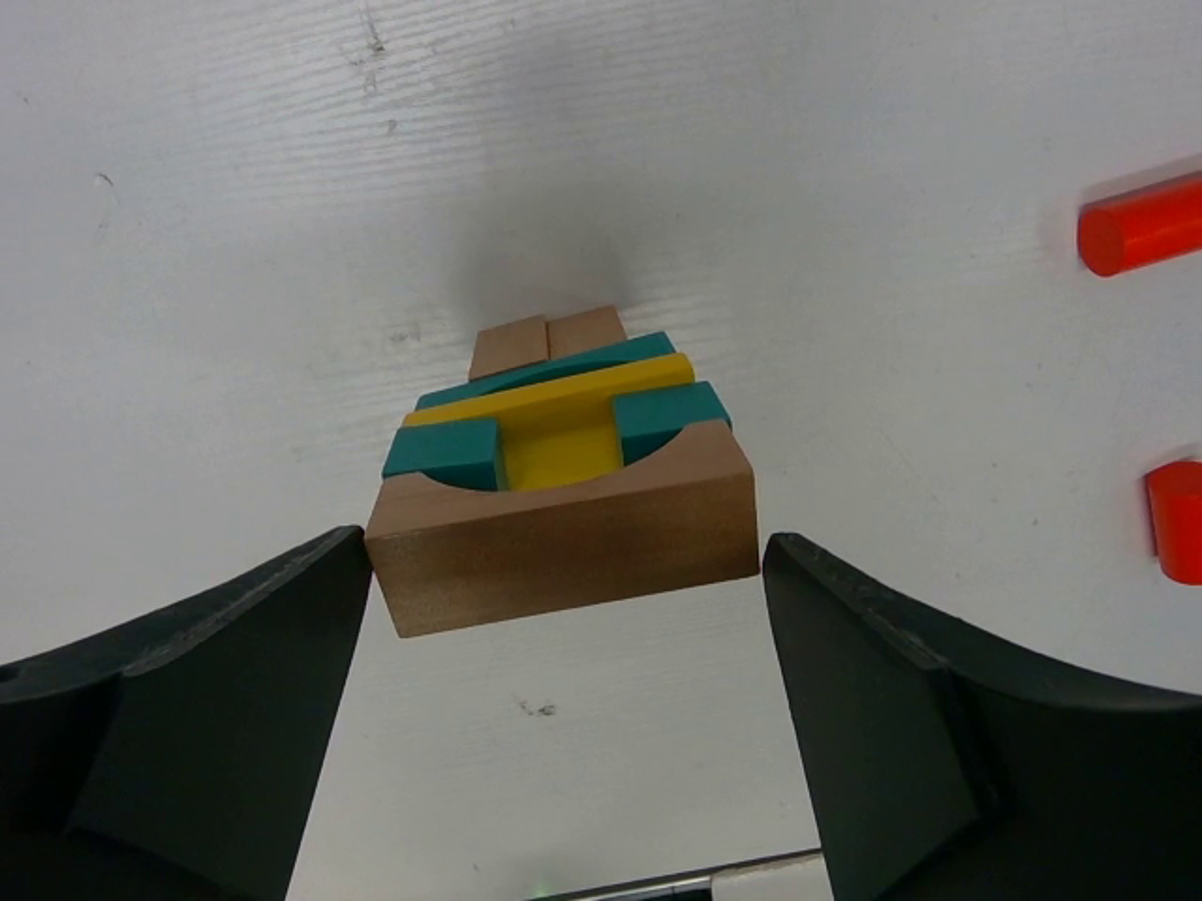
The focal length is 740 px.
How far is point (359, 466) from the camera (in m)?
0.279
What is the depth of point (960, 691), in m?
0.073
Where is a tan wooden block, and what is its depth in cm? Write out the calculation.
Pixel: (461, 558)
Opposite edges: (372, 562), (754, 494)
Size in the image = √((754 - 372)² + (562 - 494)²) = 388 px
Physical size ≈ 7.4 cm
Depth = focal length · physical size / size in the image = 740 · 7.4 / 388 = 14.1 cm
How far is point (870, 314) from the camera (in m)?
0.267
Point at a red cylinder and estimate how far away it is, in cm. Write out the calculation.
Pixel: (1150, 226)
Opposite edges: (1134, 194), (1154, 262)
Size in the image = √((1154 - 1134)² + (262 - 194)²) = 71 px
Physical size ≈ 2.4 cm
Depth = focal length · physical size / size in the image = 740 · 2.4 / 71 = 25.0 cm
